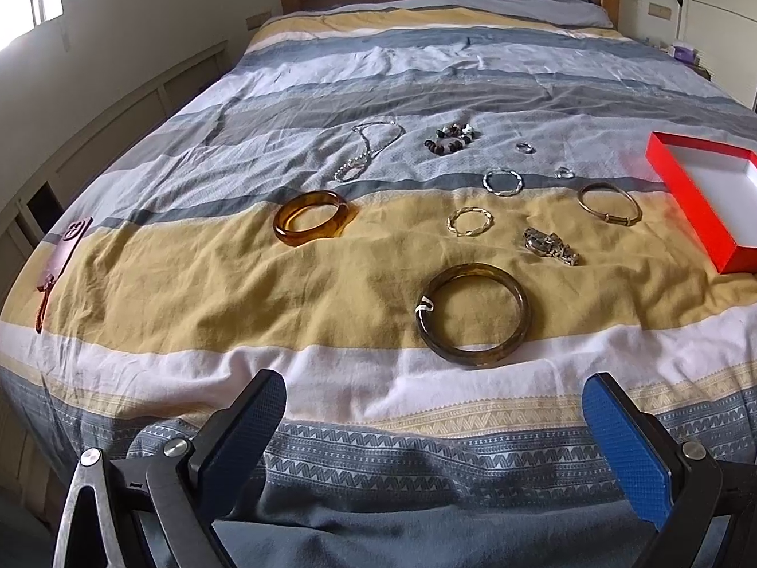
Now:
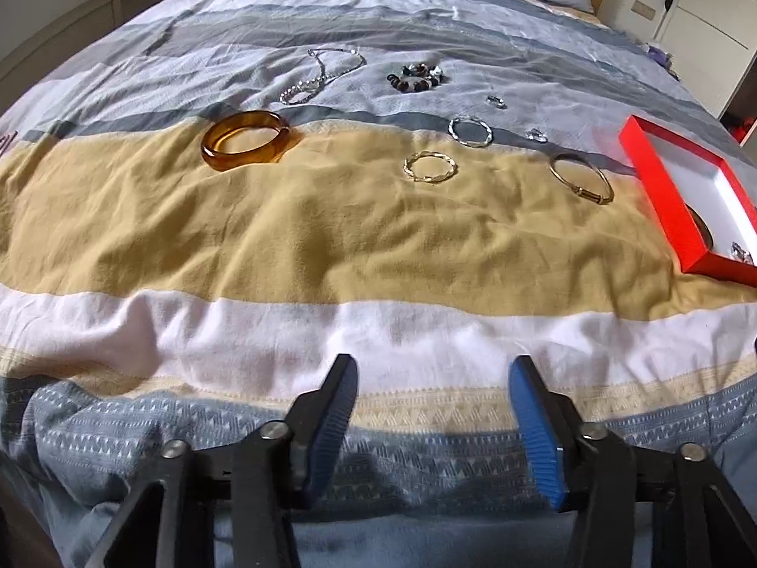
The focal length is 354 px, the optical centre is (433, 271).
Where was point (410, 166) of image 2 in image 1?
[453, 223]
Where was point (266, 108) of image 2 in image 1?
[324, 187]
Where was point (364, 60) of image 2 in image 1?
[403, 129]
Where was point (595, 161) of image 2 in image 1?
[622, 185]
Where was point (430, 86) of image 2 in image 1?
[464, 144]
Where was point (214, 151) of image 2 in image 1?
[285, 230]
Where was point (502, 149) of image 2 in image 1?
[533, 193]
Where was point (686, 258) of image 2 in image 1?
[721, 259]
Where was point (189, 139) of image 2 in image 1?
[262, 221]
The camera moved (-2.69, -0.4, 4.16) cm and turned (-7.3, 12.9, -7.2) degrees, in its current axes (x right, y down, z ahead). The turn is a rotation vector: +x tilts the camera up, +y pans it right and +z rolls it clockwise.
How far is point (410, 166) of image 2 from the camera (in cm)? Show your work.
In image 1: (453, 223)
Lens distortion: small
With the camera's turn undone = (453, 223) rotated by (7.3, -12.9, 7.2) degrees = (381, 173)
Disparity in x = 381 - 410 = -29 px
Pixels from centre = 381 - 433 = -52 px
Depth = (focal length * move right - pixels from centre * move ahead) / disparity = (354 * (-2.69) - (-52) * 4.16) / (-29) = (-952.26 - (-216.32)) / (-29) = -735.94 / (-29) = 25.4 cm
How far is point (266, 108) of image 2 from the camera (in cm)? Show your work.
In image 1: (324, 187)
Lens distortion: too large to triangulate
Depth: about 27.3 cm
